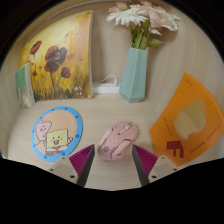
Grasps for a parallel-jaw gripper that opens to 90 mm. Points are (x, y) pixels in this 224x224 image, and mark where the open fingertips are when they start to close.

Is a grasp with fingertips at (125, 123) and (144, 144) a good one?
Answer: No

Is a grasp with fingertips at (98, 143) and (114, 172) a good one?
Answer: No

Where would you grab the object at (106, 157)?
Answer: [[104, 131], [132, 149]]

